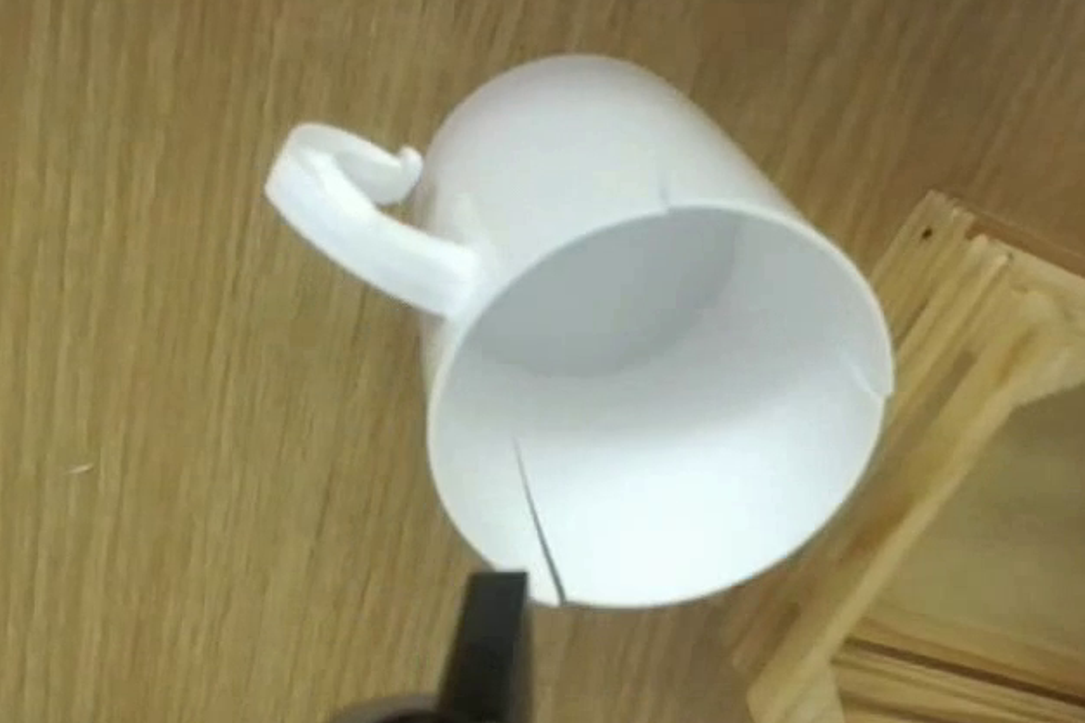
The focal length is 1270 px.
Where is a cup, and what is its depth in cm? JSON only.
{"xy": [659, 363], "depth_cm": 26.1}
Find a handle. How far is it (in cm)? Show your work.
Position in the image: (337, 177)
Opposite edges: (278, 160), (475, 258)
Apparent size = sqrt((475 - 278)**2 + (258 - 160)**2) = 220 px
Physical size ~ 3.0 cm
Depth = focal length * physical size / apparent size = 1270 * 3.0 / 220 = 17.3 cm
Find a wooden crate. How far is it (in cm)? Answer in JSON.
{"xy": [974, 637], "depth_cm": 35.9}
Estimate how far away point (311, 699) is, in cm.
31.7
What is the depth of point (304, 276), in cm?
25.0
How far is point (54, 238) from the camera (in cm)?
23.5
